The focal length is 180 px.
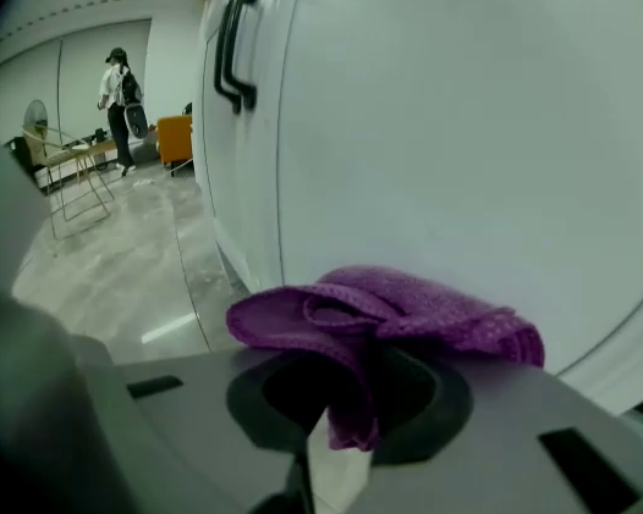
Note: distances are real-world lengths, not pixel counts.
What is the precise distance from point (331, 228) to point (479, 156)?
7.6 centimetres

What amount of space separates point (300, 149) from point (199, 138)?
1.125ft

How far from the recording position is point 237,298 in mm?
546

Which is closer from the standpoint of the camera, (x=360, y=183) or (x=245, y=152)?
(x=360, y=183)

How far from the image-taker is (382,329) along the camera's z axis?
87 mm

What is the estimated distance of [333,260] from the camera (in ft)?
0.368

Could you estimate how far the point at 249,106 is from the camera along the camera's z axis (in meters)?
0.107

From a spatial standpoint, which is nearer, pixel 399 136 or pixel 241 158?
pixel 399 136

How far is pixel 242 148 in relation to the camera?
0.152m

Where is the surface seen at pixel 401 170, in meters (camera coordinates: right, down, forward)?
(0.028, -0.031, 0.057)

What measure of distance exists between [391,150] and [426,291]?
0.222ft

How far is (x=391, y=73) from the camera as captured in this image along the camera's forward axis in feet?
0.139

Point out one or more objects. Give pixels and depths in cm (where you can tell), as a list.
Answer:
- door (479, 108): 3.0 cm
- person (117, 108)
- cloth (383, 308): 9.2 cm

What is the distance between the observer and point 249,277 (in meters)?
0.308

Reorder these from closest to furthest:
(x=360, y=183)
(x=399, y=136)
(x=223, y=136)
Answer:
(x=399, y=136)
(x=360, y=183)
(x=223, y=136)

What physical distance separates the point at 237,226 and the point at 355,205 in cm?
22.2

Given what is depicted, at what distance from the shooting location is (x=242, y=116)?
131 millimetres

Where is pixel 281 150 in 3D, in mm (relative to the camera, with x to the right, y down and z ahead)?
(-28, -68, 108)
